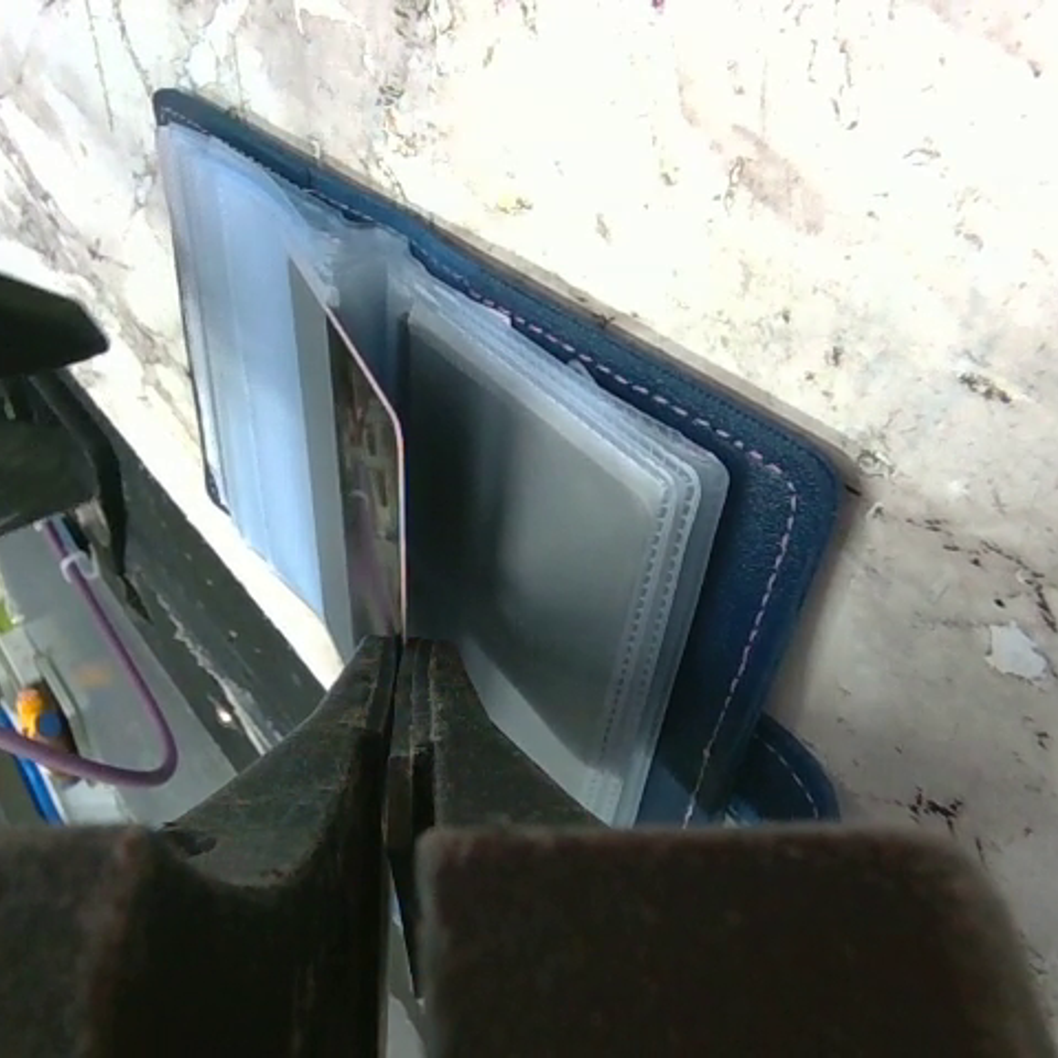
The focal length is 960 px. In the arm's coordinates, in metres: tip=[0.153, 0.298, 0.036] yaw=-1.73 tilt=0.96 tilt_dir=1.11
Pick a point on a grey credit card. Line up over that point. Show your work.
Grey credit card: pixel (358, 452)
Where the gripper would land: (467, 623)
Error right in the image ≈ -0.017 m
Error up in the image ≈ 0.027 m
Image right, in the arm's axes = (cos(yaw), sin(yaw)) = (cos(-1.73), sin(-1.73)) = (-0.159, -0.987)
Image up, in the arm's axes = (-sin(yaw), cos(yaw)) = (0.987, -0.159)
Move = error right × image right + error up × image up = -0.017 × (-0.159, -0.987) + 0.027 × (0.987, -0.159) = (0.029, 0.012) m
New position = tip + move = (0.153, 0.298) + (0.029, 0.012) = (0.182, 0.310) m
Length of the move = √(0.029² + 0.012²) = 0.031 m
Lined up already (within 0.02 m)? 0.031 ≥ 0.02, so no
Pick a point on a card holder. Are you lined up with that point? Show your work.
Card holder: pixel (261, 203)
Where the gripper would land: (467, 623)
Error right in the image ≈ -0.054 m
Error up in the image ≈ 0.054 m
Image right, in the arm's axes = (cos(yaw), sin(yaw)) = (cos(-1.73), sin(-1.73)) = (-0.159, -0.987)
Image up, in the arm's axes = (-sin(yaw), cos(yaw)) = (0.987, -0.159)
Move = error right × image right + error up × image up = -0.054 × (-0.159, -0.987) + 0.054 × (0.987, -0.159) = (0.062, 0.045) m
New position = tip + move = (0.153, 0.298) + (0.062, 0.045) = (0.215, 0.343) m
Length of the move = √(0.062² + 0.045²) = 0.077 m
Lined up (within 0.02 m)? 0.077 ≥ 0.02, so no
